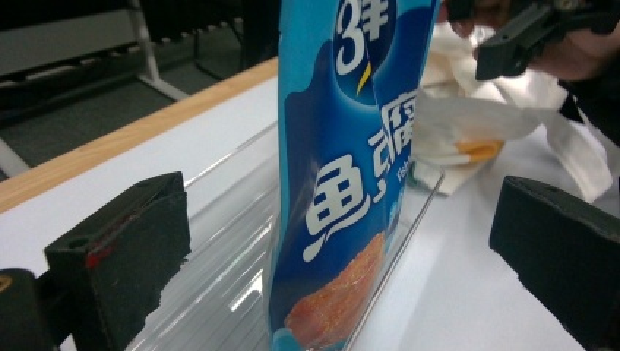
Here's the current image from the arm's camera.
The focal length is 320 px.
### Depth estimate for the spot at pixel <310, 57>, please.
It's roughly 3.9 in from the lens.

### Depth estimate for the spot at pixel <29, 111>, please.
It's roughly 59.0 in from the lens.

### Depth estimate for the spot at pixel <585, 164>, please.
It's roughly 9.8 in from the lens.

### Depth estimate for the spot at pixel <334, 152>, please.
It's roughly 4.9 in from the lens.

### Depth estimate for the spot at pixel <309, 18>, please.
It's roughly 3.6 in from the lens.

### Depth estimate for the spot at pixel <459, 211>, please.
It's roughly 13.4 in from the lens.

